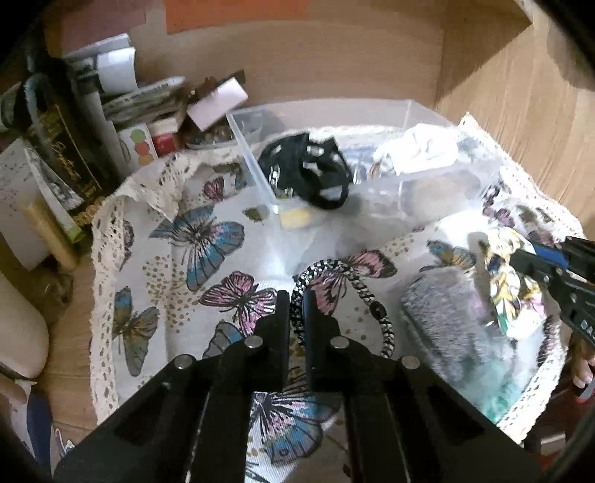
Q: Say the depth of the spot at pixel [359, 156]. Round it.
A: Approx. 0.27 m
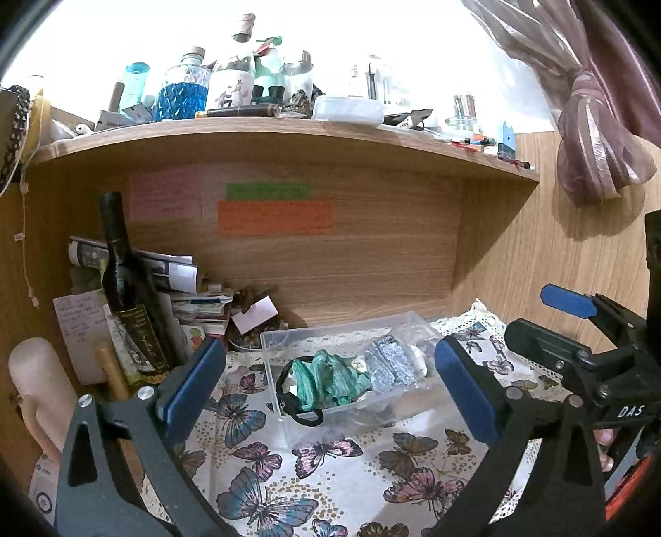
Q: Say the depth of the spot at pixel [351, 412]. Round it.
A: Approx. 0.23 m
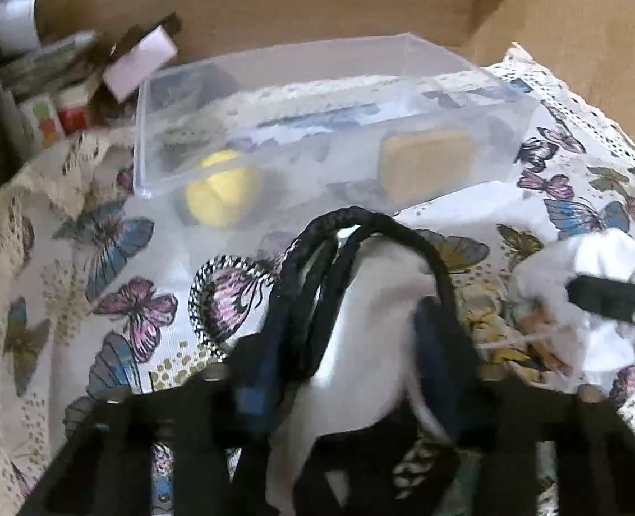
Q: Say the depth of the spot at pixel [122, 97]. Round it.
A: Approx. 0.25 m
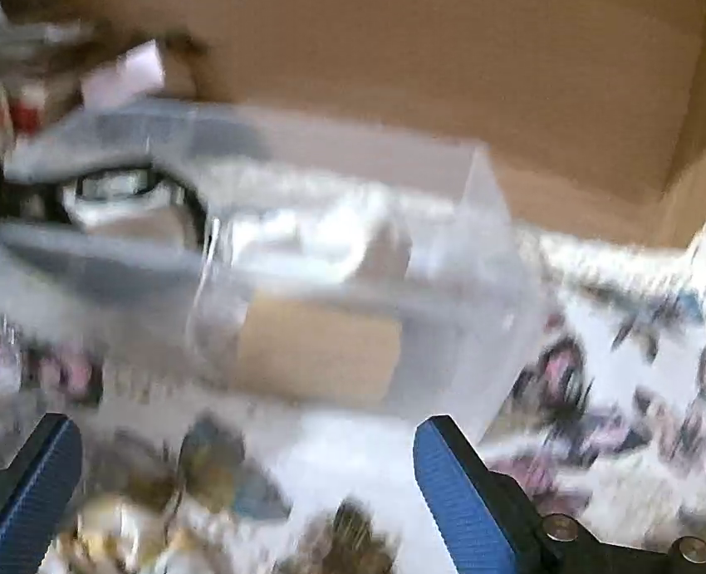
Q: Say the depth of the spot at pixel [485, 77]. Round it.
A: Approx. 0.38 m
